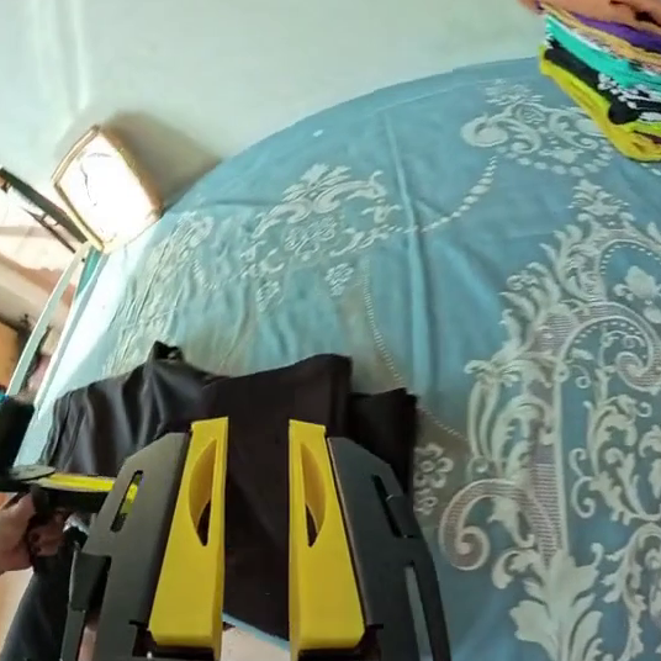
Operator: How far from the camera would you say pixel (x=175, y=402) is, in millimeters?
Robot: It's about 460 mm away.
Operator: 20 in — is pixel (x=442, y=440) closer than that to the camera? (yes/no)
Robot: yes
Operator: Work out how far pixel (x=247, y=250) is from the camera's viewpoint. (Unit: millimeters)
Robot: That's 656 mm.
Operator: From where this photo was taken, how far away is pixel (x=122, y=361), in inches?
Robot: I'd estimate 27 in.
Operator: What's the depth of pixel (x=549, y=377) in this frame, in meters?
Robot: It's 0.29 m away.
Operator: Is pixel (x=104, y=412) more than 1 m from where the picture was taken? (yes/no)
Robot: no
